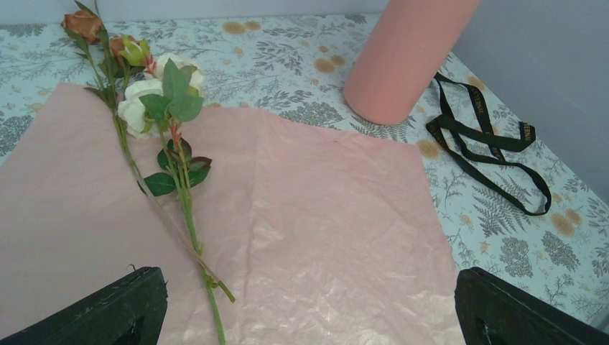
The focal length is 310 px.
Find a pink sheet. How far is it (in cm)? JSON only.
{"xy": [328, 255], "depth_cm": 36.6}
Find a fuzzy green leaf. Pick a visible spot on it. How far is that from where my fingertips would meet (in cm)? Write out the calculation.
Where the fingertips would meet: at (311, 284), depth ≈ 9.5 cm
Fuzzy green leaf: at (159, 181), depth ≈ 35.5 cm
Ahead = object depth - fingertip depth = 35.5 - 9.5 = 26.0 cm
Right of the fingertips ≈ -16.9 cm
Down from the fingertips ≈ -2.3 cm
Distance = √(ahead² + right² + down²) = √(26.0² + (-16.9)² + (-2.3)²) = 31.1 cm
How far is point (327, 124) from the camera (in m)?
0.49
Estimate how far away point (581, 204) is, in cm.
54.9
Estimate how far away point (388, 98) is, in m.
0.47
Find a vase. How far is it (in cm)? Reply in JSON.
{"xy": [419, 26], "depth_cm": 38.5}
